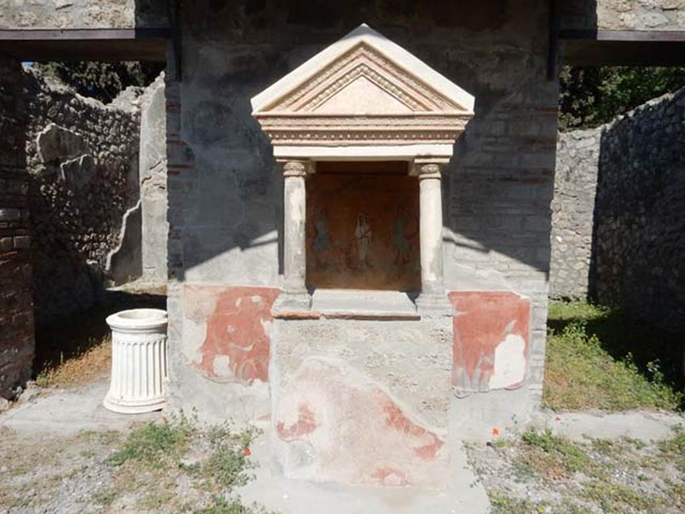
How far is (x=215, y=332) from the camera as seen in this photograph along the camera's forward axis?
4070 millimetres

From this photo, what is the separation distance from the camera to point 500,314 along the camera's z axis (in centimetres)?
401

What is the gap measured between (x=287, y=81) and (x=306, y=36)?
1095 millimetres

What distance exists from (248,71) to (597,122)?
13.1 meters

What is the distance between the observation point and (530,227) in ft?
13.1

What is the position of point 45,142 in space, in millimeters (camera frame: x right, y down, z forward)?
(-4431, -1700, 7242)

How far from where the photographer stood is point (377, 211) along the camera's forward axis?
4.06 meters

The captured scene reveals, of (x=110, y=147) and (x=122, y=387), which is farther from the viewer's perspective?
(x=110, y=147)

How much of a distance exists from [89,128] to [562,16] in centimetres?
771

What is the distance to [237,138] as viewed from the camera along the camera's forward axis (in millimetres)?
3967

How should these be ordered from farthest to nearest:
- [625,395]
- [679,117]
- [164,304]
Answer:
[164,304] → [679,117] → [625,395]

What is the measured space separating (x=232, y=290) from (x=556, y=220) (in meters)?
7.02

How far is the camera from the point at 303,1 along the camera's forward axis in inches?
153

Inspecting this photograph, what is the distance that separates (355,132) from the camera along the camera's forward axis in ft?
10.2

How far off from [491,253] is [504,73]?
1447 millimetres

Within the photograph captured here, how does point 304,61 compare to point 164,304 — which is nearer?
point 304,61

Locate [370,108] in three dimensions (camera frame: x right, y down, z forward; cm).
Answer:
(18, -94, 307)

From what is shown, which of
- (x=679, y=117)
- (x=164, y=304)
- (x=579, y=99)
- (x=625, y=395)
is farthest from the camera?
(x=579, y=99)

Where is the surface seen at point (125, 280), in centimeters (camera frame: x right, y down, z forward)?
(-444, 49, 995)

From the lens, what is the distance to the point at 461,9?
386 centimetres

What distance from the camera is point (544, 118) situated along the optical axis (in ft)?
12.8

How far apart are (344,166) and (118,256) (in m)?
7.22

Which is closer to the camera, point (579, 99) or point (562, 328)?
point (562, 328)
